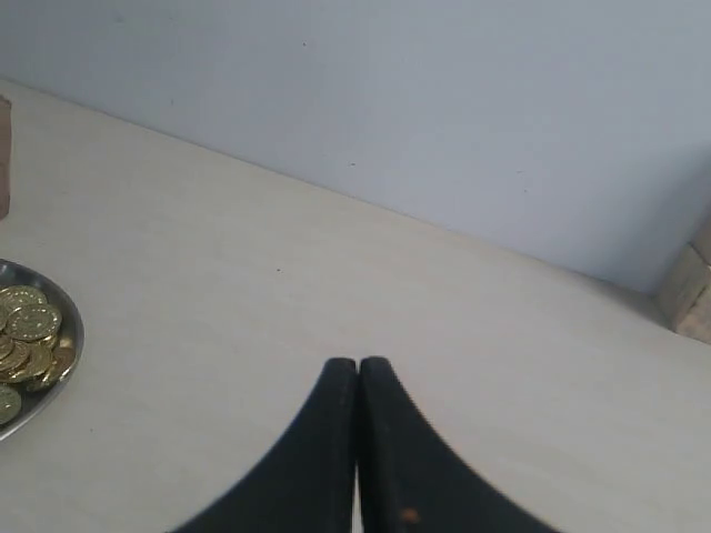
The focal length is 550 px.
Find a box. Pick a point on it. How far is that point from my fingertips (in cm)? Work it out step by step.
Where the fingertips would meet: at (360, 398), depth ≈ 12.0 cm
Box: at (682, 297), depth ≈ 61.5 cm
Forward = object depth − fingertip depth = 61.5 − 12.0 = 49.5 cm
Right of the fingertips ≈ 36.4 cm
Down from the fingertips ≈ 2.4 cm
Total distance = √(forward² + right² + down²) = √(49.5² + 36.4² + 2.4²) = 61.5 cm
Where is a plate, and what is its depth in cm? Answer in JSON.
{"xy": [74, 335], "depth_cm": 36.1}
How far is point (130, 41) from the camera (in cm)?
66.1
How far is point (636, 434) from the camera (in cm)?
44.7
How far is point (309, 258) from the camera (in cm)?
54.6
